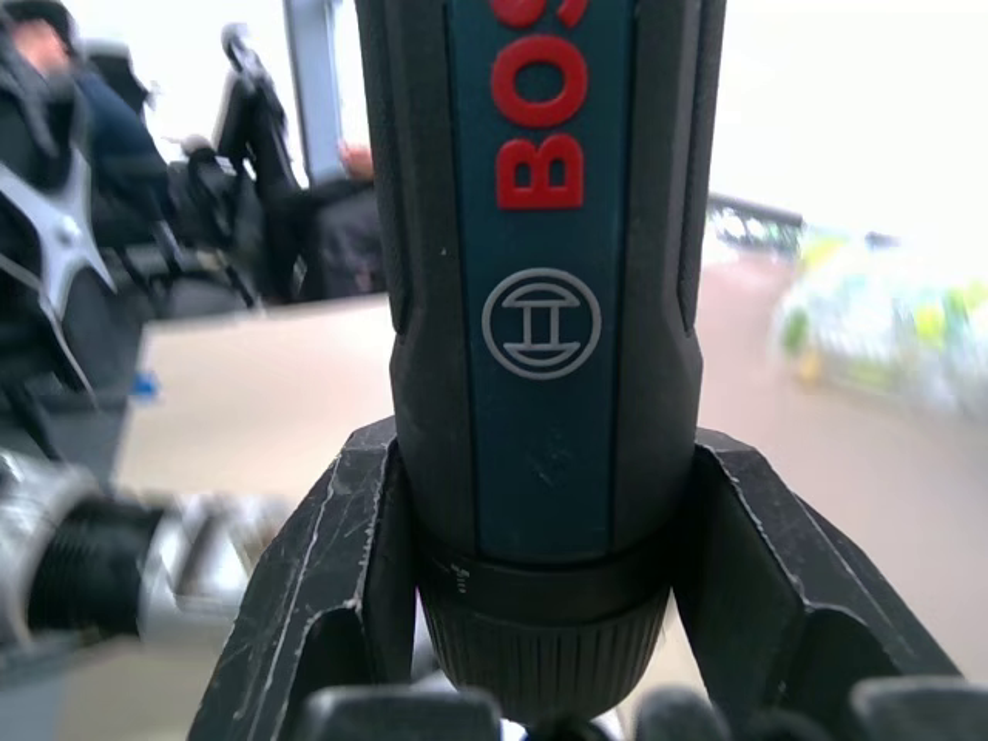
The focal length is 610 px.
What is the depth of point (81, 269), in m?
1.056
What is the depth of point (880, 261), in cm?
57.1
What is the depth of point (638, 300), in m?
0.061
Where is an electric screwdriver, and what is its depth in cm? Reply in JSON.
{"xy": [544, 127], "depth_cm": 5.6}
